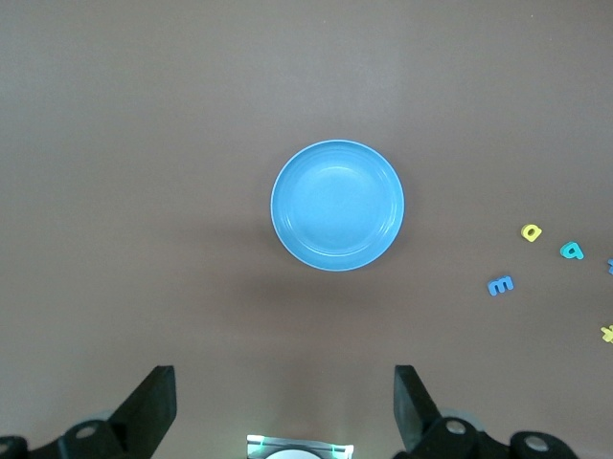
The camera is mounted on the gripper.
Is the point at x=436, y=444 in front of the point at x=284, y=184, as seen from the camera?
Yep.
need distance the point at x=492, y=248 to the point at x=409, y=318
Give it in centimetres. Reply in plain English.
The direct distance between the point at x=492, y=248 and the point at x=409, y=318 works out to 17.4 centimetres.
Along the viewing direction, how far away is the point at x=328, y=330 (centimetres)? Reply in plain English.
Along the camera's viewing axis, the point at x=328, y=330 is 62.2 centimetres out.
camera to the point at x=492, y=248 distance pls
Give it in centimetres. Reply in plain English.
The photo places the point at x=492, y=248 at a depth of 58.5 centimetres.
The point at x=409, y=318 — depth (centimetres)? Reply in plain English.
The camera is separated from the point at x=409, y=318 by 61.4 centimetres.
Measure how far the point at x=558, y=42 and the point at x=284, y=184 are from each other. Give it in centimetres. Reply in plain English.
The distance from the point at x=558, y=42 to the point at x=284, y=184 is 43.3 centimetres.
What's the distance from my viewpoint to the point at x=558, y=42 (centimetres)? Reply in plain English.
Seen from the camera, the point at x=558, y=42 lies at a depth of 51.5 centimetres.
